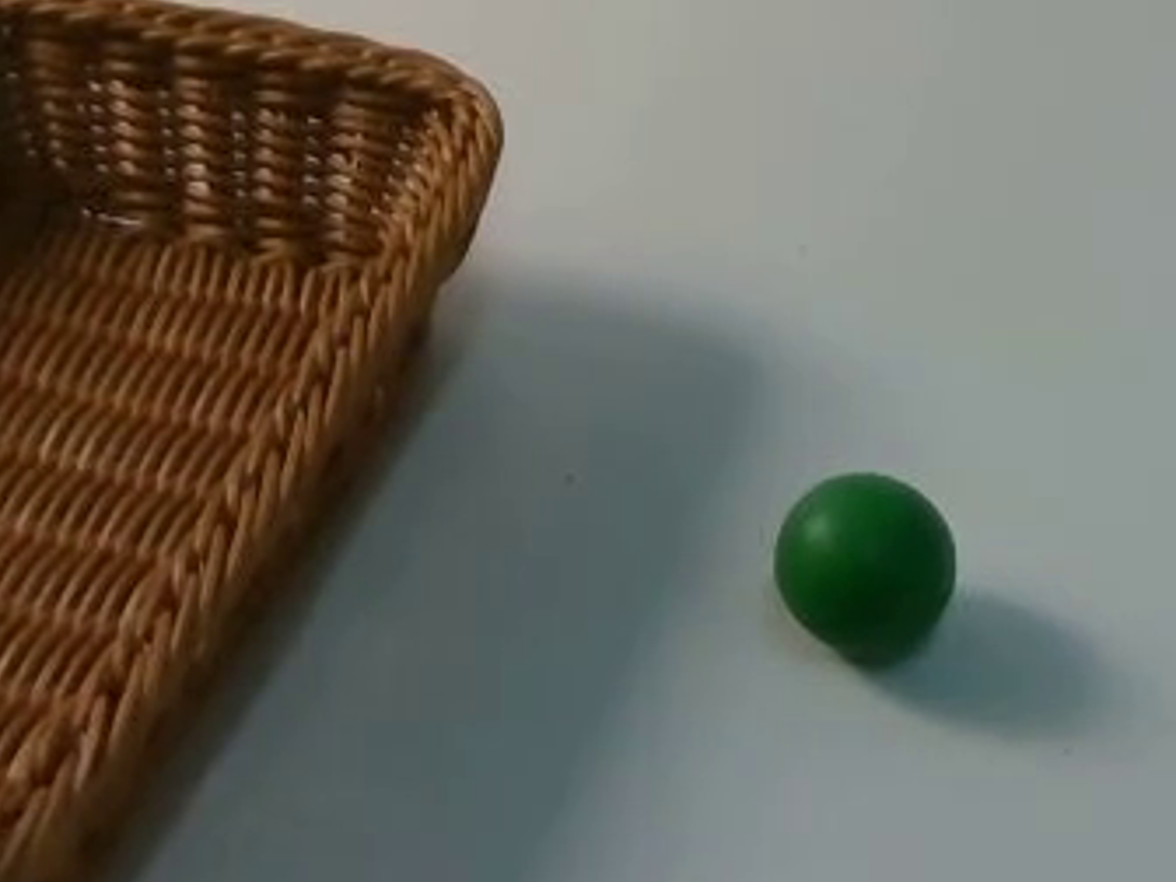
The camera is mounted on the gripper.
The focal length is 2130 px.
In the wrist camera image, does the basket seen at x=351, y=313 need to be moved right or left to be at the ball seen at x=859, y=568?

right

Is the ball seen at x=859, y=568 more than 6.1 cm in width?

no

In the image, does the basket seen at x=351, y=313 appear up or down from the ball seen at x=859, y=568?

up

